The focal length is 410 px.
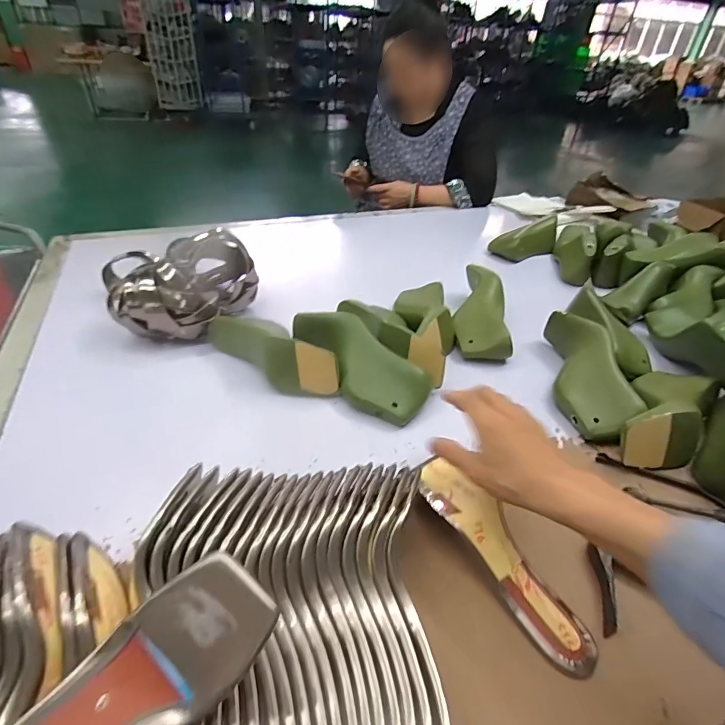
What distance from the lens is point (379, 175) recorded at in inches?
54.91

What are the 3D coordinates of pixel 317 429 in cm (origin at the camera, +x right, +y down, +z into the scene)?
(-5.8, 8.5, 53.0)

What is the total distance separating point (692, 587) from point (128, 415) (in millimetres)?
587

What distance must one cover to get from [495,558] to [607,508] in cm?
12.3

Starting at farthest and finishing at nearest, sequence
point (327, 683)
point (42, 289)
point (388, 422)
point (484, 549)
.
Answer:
point (42, 289) → point (388, 422) → point (484, 549) → point (327, 683)

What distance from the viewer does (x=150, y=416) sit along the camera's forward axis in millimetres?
548

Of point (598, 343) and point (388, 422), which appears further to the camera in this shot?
point (598, 343)

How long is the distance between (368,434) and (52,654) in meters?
0.346

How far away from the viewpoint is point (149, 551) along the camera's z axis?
32.1 cm

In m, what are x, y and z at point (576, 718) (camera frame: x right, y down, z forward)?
(0.159, 0.265, 0.309)

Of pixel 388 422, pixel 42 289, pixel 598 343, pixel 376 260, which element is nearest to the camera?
pixel 388 422

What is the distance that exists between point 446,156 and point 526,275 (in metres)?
0.579

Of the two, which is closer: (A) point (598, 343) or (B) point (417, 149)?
(A) point (598, 343)

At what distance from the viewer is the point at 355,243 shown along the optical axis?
1249 mm

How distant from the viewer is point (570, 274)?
3.058ft

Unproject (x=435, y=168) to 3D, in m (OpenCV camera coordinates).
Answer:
(0.232, -0.614, 1.311)

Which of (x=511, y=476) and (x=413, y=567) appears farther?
(x=413, y=567)

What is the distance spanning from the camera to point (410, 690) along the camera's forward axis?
28.0cm

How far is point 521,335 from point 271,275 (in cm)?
74.0

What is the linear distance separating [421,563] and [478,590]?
5.4 centimetres

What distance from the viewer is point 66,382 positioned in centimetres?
56.0

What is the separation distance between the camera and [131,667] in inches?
10.51

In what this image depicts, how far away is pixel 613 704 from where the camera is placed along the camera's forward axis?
31.2 cm
